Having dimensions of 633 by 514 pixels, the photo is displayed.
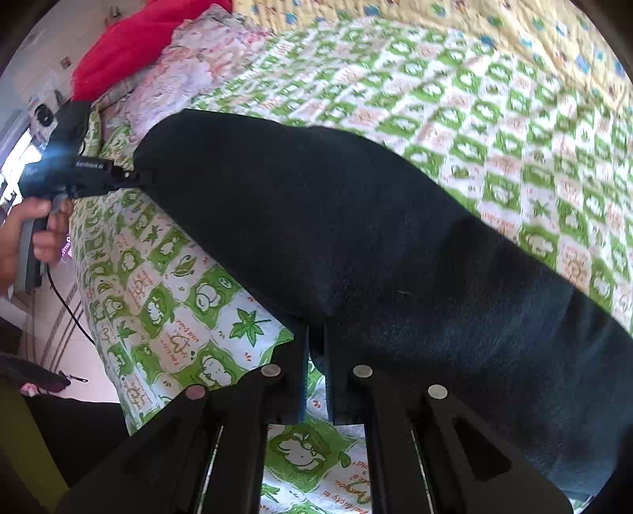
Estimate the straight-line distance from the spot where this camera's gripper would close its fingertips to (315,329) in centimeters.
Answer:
0.4

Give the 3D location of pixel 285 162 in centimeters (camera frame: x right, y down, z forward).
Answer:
(-2.4, -8.2, 19.1)

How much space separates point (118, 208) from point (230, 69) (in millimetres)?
395

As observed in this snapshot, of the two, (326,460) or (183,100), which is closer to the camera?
(326,460)

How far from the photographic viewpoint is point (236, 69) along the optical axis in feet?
1.304

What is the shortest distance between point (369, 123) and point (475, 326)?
8.79 inches

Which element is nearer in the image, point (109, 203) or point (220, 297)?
point (220, 297)

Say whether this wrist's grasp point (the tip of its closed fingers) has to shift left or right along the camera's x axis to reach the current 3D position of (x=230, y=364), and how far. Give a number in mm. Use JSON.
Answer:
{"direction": "left", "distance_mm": 58}

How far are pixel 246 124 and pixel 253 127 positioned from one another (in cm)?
1.5

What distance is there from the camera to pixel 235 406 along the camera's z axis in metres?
0.058

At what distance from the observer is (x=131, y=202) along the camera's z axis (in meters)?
0.265

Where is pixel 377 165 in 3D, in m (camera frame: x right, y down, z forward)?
(0.049, -0.074, 0.173)

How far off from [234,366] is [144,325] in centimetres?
10.1

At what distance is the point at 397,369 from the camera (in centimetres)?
11.7

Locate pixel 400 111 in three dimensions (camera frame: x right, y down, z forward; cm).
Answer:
(10.1, -17.5, 23.2)

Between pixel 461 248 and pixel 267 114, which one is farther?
pixel 267 114

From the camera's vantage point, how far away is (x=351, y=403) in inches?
2.62

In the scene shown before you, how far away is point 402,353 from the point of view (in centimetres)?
12.0

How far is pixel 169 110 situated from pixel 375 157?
472mm

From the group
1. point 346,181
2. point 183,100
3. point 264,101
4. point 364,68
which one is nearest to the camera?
point 346,181

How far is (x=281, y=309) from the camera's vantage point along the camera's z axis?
0.147 meters

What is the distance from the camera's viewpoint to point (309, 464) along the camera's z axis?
0.100 m

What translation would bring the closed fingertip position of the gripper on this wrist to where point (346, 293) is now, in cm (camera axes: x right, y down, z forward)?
(1.8, -1.7, 1.1)

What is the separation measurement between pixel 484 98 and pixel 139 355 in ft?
1.539

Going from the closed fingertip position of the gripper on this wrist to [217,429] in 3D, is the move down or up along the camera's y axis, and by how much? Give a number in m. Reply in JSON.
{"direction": "down", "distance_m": 0.017}

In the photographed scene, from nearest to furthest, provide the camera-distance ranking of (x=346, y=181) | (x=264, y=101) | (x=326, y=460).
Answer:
(x=326, y=460)
(x=346, y=181)
(x=264, y=101)

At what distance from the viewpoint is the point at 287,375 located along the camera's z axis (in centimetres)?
7.6
